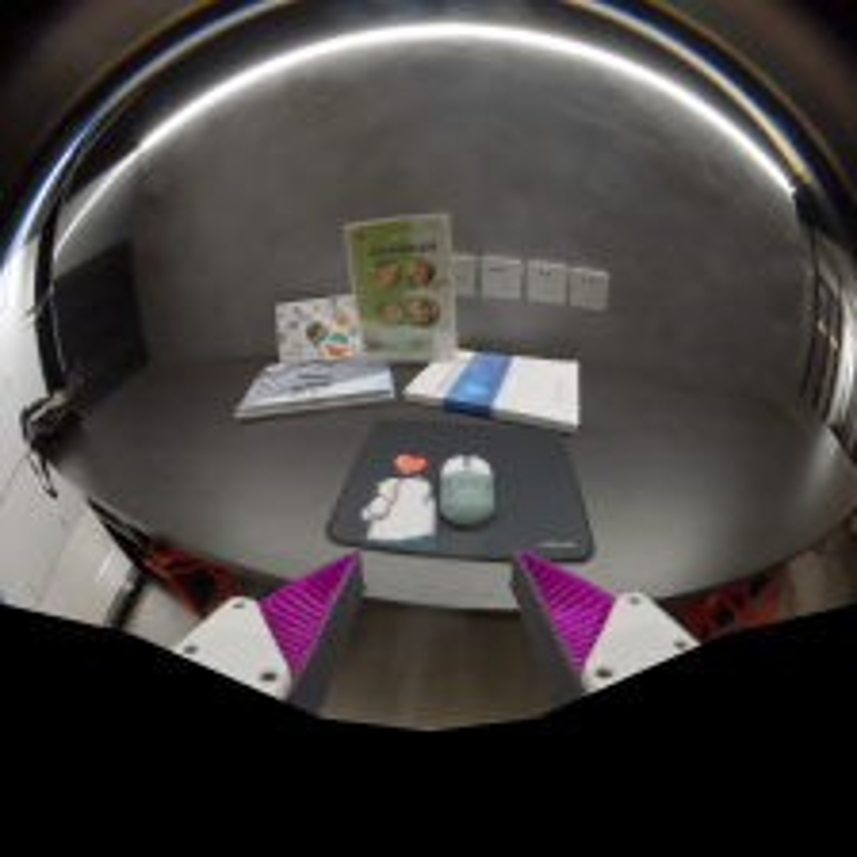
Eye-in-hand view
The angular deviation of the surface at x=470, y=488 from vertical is 86 deg.
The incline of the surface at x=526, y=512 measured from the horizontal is 1 deg.
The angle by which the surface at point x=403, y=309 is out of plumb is 0 deg.
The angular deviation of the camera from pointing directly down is 57 deg.
